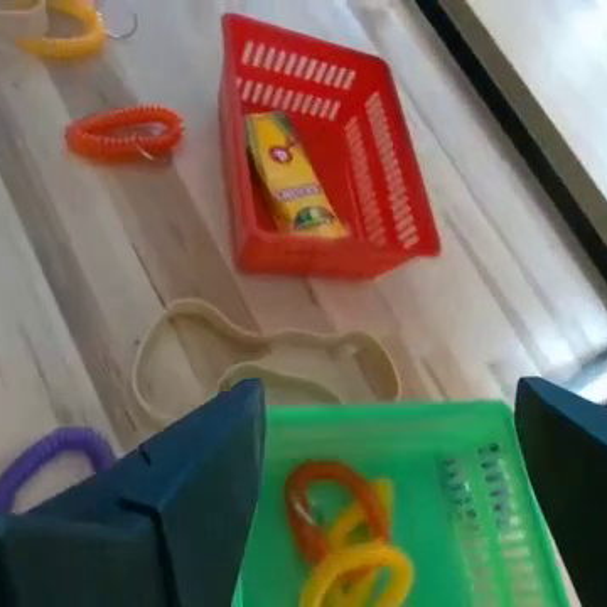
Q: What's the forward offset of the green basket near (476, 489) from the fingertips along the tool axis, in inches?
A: 5.4 in
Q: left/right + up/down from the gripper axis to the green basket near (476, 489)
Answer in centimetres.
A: Right: 5.5 cm, then down: 13.6 cm
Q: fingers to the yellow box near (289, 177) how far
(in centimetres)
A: 24.0 cm
